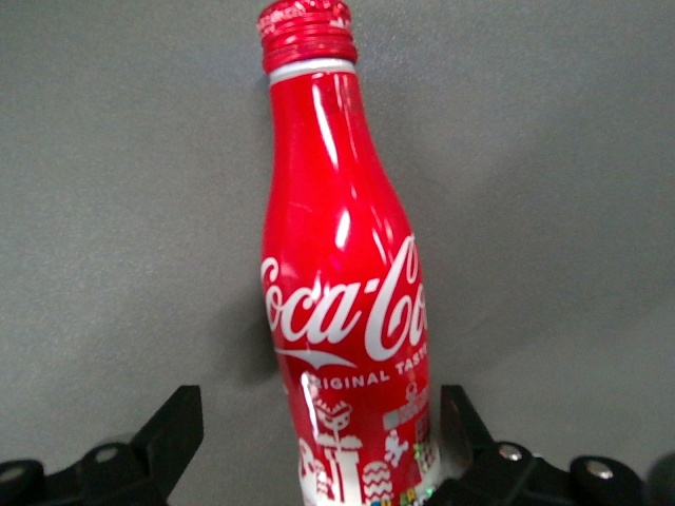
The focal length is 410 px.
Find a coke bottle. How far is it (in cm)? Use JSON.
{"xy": [341, 273], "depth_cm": 11.2}
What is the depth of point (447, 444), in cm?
13.1
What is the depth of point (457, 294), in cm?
16.7
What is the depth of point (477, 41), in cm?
15.0
